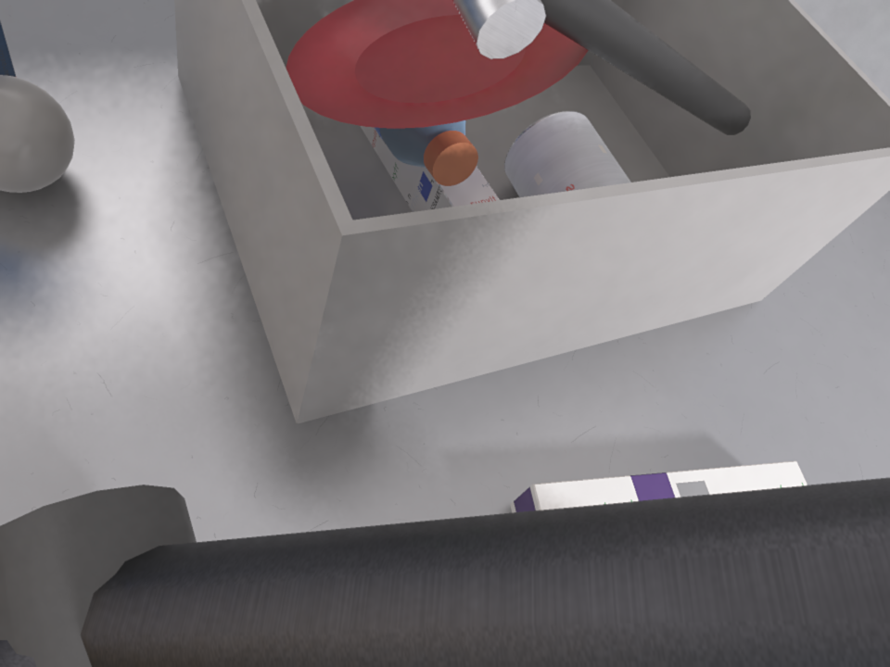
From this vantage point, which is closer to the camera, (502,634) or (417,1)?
(502,634)

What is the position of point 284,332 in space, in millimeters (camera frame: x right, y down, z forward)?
(-88, -1, 369)

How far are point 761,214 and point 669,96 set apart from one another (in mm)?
94

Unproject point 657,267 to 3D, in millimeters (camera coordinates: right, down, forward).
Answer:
(129, -40, 406)

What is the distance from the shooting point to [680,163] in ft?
1.970

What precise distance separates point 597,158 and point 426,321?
21.2cm

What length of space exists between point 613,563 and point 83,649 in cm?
18.1

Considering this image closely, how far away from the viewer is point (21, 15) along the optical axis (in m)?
0.498

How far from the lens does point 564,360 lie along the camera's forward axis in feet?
1.538

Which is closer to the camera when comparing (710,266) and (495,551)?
(495,551)

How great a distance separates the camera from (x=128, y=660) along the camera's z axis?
21.7 cm

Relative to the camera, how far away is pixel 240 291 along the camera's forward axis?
1.394 ft

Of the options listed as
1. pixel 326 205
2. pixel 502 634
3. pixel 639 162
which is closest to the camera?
pixel 502 634

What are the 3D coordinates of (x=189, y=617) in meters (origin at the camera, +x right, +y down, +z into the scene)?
(-0.080, 0.089, 0.211)

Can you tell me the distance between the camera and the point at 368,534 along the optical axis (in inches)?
8.26

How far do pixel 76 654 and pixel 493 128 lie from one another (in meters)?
0.484

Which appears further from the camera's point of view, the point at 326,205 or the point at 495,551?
the point at 326,205

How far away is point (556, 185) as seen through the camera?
47.3 cm

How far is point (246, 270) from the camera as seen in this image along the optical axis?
42.9 centimetres

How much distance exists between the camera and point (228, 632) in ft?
0.661

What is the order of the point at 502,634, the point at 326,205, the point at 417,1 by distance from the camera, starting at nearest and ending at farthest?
1. the point at 502,634
2. the point at 326,205
3. the point at 417,1

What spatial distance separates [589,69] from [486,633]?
621mm

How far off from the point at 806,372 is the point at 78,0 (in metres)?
0.642
